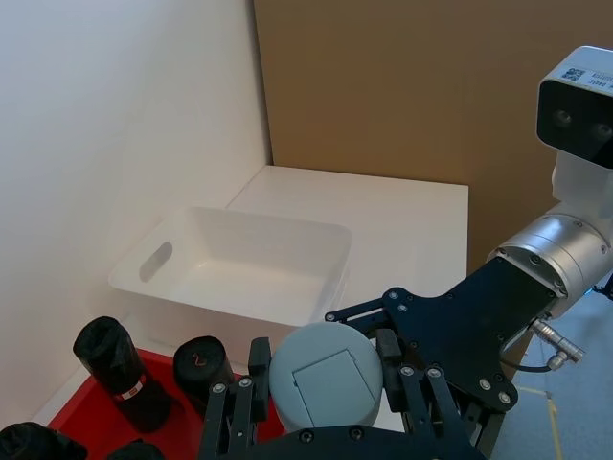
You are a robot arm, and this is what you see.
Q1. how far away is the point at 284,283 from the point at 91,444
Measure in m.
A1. 0.323 metres

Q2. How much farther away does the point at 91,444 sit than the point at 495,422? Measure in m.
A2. 0.234 metres

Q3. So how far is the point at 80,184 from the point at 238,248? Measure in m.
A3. 0.251 metres

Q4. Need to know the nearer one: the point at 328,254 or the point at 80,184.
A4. the point at 80,184

